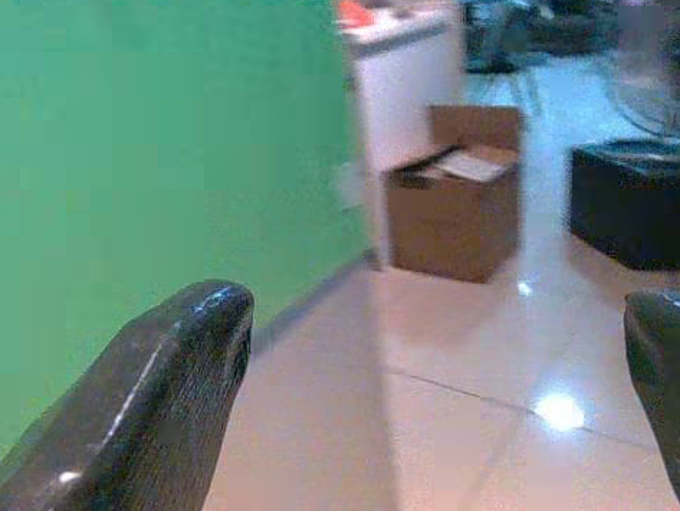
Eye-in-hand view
<question>Estimate depth: the spot at (36, 207). Measure in cm. Say it as you would aloud.</question>
<answer>thirty-four centimetres</answer>
<question>How do the spot at (128, 206) and the spot at (12, 170) compare, which is closer to the camera?</question>
<answer>the spot at (12, 170)</answer>
<question>I want to know how far the spot at (52, 143) is from the spot at (344, 320). Measure in cm. Say it as you would aloud.</question>
<answer>thirty-three centimetres</answer>
<question>Please report the distance between the lens and the spot at (252, 166). Measure in cm. Say it as you would aloud.</question>
<answer>forty-seven centimetres</answer>
<question>Report the depth value at the spot at (344, 320). Measure in cm. Say it as you would aloud.</question>
<answer>sixty centimetres</answer>
<question>How far do you reckon the spot at (12, 170) is from the spot at (252, 166)? Measure in cm. Say it as you would aloud.</question>
<answer>eighteen centimetres</answer>
